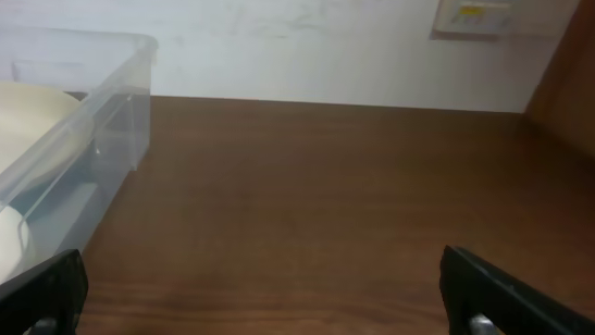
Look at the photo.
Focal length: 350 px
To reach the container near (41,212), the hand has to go left.
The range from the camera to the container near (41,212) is 22.9 centimeters.
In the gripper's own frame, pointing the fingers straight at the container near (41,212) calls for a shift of 14.0 centimeters to the left and 6.8 centimeters down.
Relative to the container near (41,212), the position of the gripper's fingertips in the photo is lower.
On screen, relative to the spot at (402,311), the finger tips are higher.
